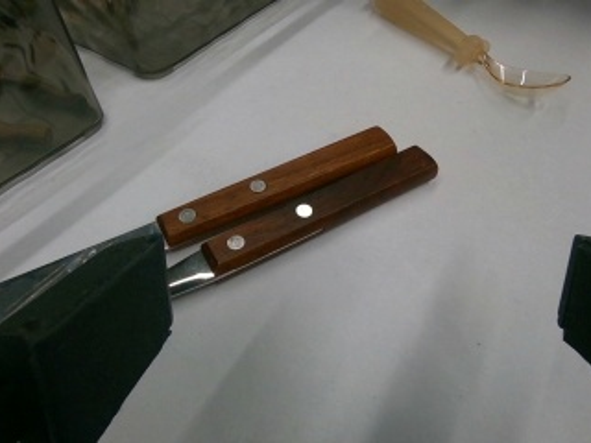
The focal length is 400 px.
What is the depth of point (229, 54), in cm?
21.4
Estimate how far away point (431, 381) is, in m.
0.121
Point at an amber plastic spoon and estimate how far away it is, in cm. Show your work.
Location: (451, 39)
Edge pixels: (458, 66), (473, 36)
Apparent size = sqrt((473 - 458)^2 + (66 - 36)^2) = 34 px
Physical size ≈ 1.9 cm
Distance from the camera = focal length * physical size / apparent size = 400 * 1.9 / 34 = 22.4 cm
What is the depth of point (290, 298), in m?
0.133
